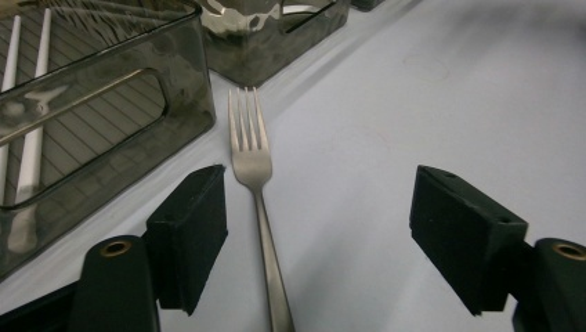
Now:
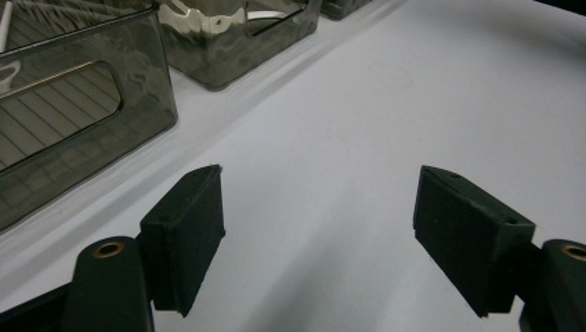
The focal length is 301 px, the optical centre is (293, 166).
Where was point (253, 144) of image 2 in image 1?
[292, 144]
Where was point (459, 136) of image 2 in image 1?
[504, 129]
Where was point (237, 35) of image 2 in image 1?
[271, 32]
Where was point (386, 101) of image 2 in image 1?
[424, 95]
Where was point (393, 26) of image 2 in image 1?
[426, 14]
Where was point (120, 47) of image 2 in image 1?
[165, 53]
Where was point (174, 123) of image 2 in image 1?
[213, 125]
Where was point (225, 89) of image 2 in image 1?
[260, 87]
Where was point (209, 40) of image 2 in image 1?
[244, 39]
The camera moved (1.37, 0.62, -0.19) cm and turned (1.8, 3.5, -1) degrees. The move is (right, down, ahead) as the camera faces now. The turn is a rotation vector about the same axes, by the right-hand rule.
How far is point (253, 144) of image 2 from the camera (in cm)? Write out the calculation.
Match in image 1: (292, 144)
Lens distortion: small
Without the rotation = (292, 144) rotated by (-1.8, -3.5, 1) degrees = (274, 153)
Disparity in x = 274 − 253 = 21 px
Pixels from centre = 274 − 293 = -19 px
Depth = (focal length × move right − pixels from centre × move ahead) / disparity = (301 × 1.37 − (-19) × (-0.19)) / 21 = (412.37 − 3.61) / 21 = 408.76 / 21 = 19.5 cm
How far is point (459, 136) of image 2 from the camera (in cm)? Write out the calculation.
Match in image 1: (504, 129)
Lens distortion: small
Without the rotation = (504, 129) rotated by (-1.8, -3.5, 1) degrees = (478, 143)
Disparity in x = 478 − 459 = 19 px
Pixels from centre = 478 − 293 = 185 px
Depth = (focal length × move right − pixels from centre × move ahead) / disparity = (301 × 1.37 − 185 × (-0.19)) / 19 = (412.37 − (-35.15)) / 19 = 447.52 / 19 = 23.6 cm
